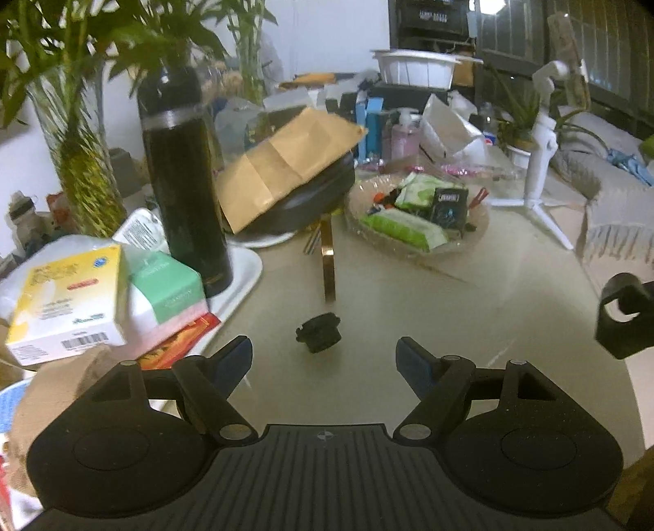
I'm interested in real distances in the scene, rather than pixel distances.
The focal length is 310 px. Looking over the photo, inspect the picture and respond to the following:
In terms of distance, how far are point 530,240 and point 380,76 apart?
654 millimetres

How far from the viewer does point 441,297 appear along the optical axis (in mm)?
313

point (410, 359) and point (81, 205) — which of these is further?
point (81, 205)

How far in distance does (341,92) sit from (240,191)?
1.253ft

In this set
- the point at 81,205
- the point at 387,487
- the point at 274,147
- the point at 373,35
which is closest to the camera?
the point at 387,487

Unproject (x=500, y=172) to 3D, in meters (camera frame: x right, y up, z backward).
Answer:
(0.379, 0.214, -0.550)

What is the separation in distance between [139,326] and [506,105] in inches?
71.76

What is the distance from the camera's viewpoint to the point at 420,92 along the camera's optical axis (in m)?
0.64

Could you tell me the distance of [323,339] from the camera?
24.8 cm

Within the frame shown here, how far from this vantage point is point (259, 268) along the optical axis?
33.7 centimetres

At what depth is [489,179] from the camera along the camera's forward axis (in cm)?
54.6

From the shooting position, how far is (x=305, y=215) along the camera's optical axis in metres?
0.39

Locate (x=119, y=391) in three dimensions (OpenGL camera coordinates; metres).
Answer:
(-0.063, -0.037, -0.073)

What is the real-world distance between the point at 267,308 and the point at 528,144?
5.139 ft

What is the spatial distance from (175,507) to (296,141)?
0.41m

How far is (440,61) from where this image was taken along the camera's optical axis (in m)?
0.61

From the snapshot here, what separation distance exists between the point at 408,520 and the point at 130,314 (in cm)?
25.0

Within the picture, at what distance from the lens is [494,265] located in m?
0.35

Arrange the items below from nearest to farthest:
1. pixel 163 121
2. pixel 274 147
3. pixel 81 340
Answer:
1. pixel 81 340
2. pixel 163 121
3. pixel 274 147

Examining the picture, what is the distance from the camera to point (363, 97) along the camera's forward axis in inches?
27.84

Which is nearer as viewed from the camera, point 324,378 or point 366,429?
point 366,429

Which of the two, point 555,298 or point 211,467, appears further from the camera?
point 555,298

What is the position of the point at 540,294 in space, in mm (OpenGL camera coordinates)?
(266, -27, -305)
